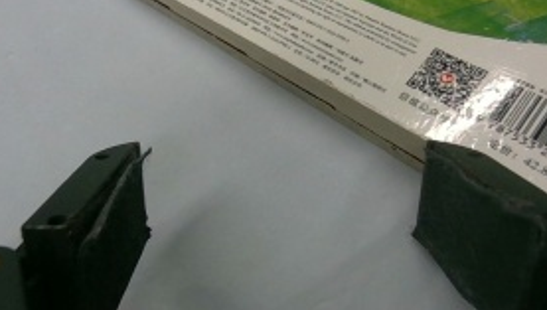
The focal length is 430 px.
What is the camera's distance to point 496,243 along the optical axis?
0.237 feet

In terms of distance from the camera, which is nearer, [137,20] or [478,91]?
[478,91]

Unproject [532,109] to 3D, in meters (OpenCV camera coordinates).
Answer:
(0.055, -0.010, 0.094)

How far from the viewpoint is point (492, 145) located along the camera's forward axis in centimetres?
9.2

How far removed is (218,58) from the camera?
0.471 ft

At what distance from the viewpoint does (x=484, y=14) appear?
125 mm

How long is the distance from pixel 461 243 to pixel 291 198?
0.048 m

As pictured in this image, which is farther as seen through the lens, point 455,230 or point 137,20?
point 137,20

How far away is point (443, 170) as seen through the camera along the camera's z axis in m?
0.083

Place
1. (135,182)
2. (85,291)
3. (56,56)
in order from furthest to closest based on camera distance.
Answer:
(56,56) → (135,182) → (85,291)

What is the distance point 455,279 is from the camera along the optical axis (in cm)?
9.2

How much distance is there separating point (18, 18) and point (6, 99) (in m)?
0.040

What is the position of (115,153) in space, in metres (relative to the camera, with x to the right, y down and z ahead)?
(-0.033, 0.000, 0.088)

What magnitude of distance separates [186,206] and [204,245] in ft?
0.042

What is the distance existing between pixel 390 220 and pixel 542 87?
4.6 centimetres

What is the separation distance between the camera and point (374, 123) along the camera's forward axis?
0.389 ft

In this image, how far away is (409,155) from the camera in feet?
0.384

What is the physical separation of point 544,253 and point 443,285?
44mm

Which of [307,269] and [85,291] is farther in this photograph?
[307,269]

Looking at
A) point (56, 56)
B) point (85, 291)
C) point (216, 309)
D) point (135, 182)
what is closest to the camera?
point (85, 291)

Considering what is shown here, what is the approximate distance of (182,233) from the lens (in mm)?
117

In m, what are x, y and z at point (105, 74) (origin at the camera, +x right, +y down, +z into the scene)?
(-0.059, -0.028, 0.146)
